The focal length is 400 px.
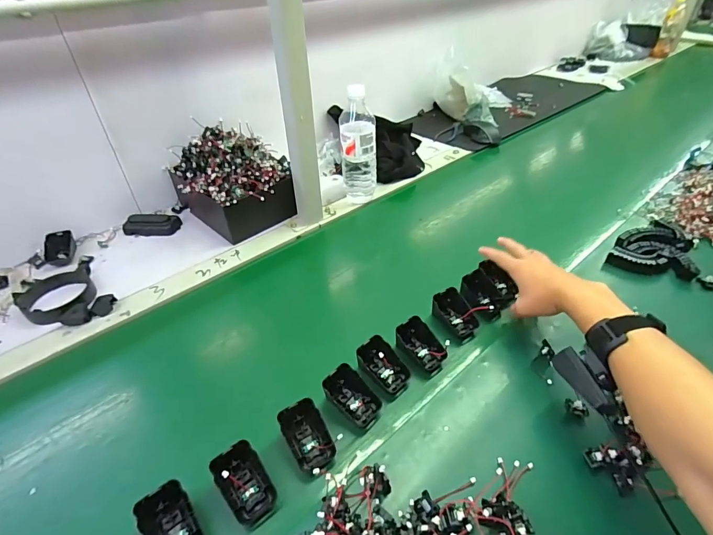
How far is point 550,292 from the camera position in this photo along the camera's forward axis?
0.47 metres

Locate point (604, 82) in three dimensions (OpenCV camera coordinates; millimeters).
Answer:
(904, -675, 1444)

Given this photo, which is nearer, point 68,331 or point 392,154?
point 68,331

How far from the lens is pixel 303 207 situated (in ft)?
2.51

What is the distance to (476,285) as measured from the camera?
60.0 cm

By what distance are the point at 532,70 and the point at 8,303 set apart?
6.226 feet

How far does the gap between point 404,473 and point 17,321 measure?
2.020ft

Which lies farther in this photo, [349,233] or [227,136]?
[349,233]

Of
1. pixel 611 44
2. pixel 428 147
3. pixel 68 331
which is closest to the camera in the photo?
pixel 68 331

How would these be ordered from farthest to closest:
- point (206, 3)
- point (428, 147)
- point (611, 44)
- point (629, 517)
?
1. point (611, 44)
2. point (428, 147)
3. point (206, 3)
4. point (629, 517)

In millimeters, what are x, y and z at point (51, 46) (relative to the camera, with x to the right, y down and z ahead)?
(-470, -341, 610)

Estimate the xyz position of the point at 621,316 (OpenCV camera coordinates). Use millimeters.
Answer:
(265, 49, 396)

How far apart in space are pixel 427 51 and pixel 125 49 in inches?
31.35

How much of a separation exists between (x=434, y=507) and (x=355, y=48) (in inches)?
38.96

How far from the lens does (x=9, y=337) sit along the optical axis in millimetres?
587

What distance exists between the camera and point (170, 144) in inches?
31.68

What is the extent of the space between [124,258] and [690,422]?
0.82 meters

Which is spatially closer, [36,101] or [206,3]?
[36,101]

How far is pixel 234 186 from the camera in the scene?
2.321ft

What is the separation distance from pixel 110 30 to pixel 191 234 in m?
0.37

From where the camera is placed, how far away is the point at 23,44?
0.59m

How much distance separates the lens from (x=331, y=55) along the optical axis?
957mm

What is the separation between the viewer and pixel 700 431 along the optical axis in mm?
293
